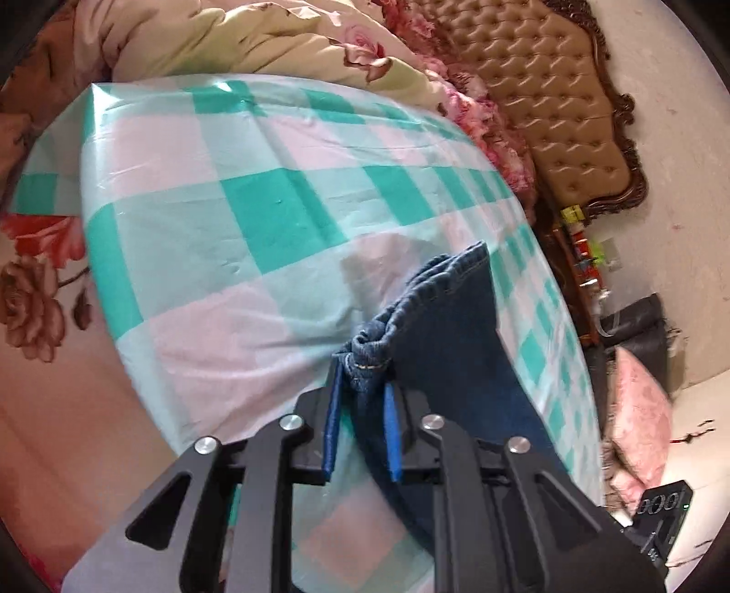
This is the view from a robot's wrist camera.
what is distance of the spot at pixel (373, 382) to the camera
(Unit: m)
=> 0.115
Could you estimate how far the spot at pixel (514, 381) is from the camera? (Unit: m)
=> 0.236
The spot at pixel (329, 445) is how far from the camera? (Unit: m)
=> 0.072
